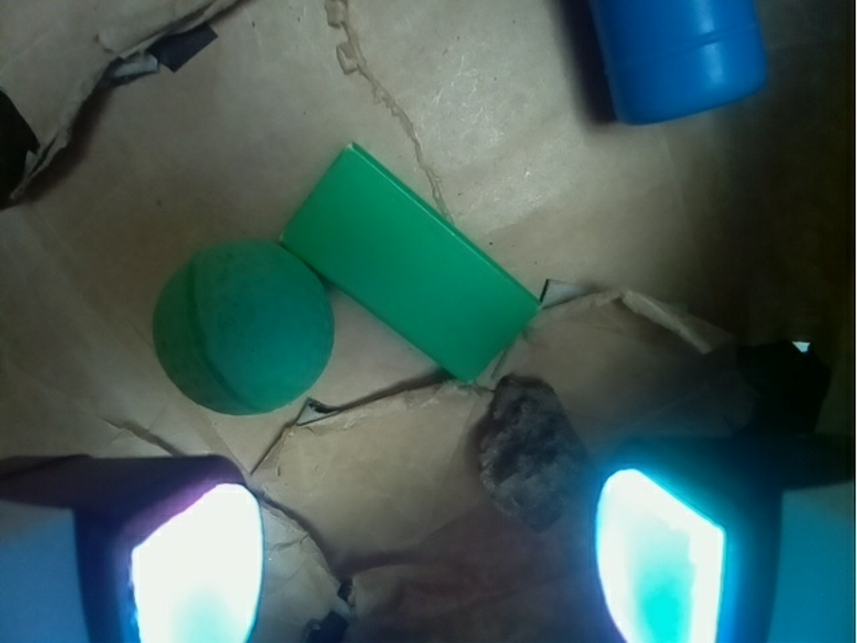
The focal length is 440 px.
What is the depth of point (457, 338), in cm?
11.4
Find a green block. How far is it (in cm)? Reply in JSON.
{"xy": [409, 261], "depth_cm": 10.7}
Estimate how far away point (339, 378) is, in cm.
13.1
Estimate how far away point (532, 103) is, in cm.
11.1
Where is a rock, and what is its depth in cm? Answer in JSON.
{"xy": [533, 449], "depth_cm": 12.1}
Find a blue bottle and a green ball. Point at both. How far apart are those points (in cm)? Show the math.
Blue bottle: pixel (676, 52), depth ≈ 8.4 cm
Green ball: pixel (243, 327), depth ≈ 8.5 cm
Gap across the image ≈ 10.3 cm
Depth gap = 8.5 - 8.4 = 0.1 cm
Total distance = √(gap across the image² + depth gap²) = √(10.3² + 0.1²) = 10.3 cm
